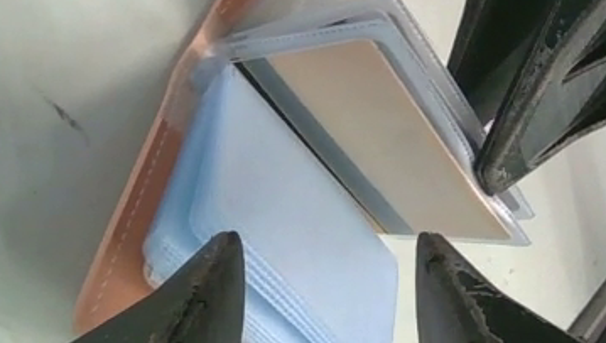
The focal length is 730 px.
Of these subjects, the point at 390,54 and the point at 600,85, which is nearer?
the point at 390,54

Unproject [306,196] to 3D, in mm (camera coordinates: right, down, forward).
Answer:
(1, 7, 197)

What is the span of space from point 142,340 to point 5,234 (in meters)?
0.08

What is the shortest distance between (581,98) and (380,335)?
87mm

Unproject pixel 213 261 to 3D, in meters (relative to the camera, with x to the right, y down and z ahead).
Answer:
(-0.015, 0.015, 0.126)

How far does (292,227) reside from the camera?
18.8 cm

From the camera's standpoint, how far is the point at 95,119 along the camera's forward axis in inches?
6.94

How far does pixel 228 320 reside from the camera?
123 mm

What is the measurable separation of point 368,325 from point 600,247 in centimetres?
31.6

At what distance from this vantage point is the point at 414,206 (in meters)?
0.21

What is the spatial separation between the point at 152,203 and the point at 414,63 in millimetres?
70

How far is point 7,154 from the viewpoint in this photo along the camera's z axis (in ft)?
0.52

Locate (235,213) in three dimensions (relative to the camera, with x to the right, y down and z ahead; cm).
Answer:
(-1.6, 1.0, 17.1)

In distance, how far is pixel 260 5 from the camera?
217 millimetres

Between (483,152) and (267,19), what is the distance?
7.1cm

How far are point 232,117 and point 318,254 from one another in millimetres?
43

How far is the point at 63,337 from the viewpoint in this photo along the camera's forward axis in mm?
165

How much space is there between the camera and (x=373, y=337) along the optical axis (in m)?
0.20

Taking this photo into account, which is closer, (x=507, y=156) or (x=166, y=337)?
(x=166, y=337)

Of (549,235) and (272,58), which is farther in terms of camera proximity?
(549,235)

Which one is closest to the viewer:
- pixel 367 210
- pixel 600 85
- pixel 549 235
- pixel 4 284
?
pixel 4 284

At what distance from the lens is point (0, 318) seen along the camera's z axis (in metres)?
0.15

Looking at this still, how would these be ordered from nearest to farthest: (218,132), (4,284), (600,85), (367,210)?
(4,284)
(218,132)
(600,85)
(367,210)
